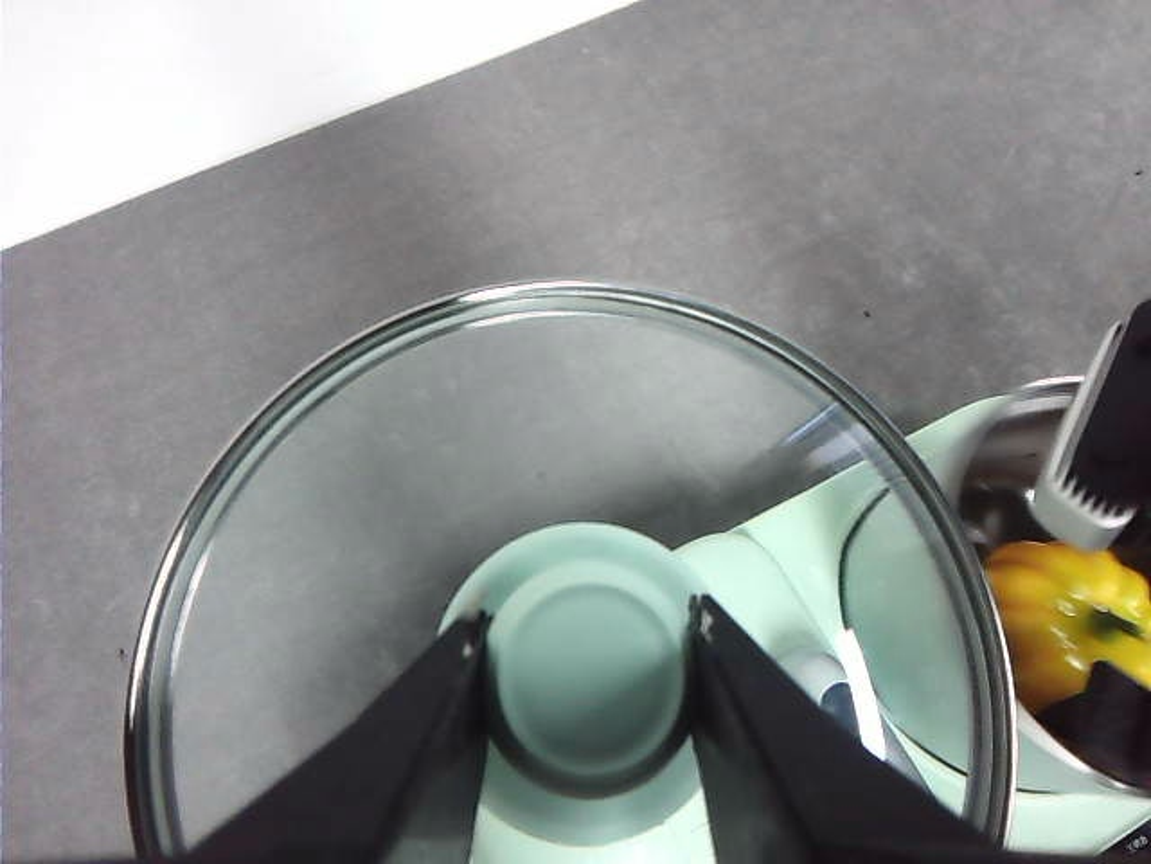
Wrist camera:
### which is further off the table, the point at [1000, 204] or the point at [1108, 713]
point at [1108, 713]

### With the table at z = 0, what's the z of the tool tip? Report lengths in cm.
31.1

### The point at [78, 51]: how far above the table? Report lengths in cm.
11.5

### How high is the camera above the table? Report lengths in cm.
43.6

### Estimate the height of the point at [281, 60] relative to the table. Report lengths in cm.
6.1

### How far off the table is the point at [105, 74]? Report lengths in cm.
9.7

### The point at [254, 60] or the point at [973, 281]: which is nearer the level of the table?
point at [973, 281]

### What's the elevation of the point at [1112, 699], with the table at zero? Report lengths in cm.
13.7

